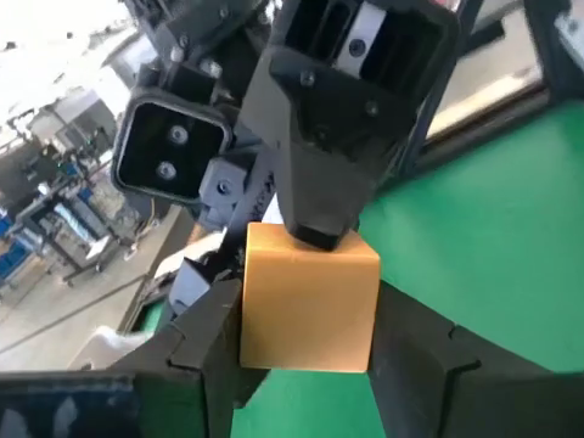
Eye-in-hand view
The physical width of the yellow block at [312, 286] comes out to 3 cm.
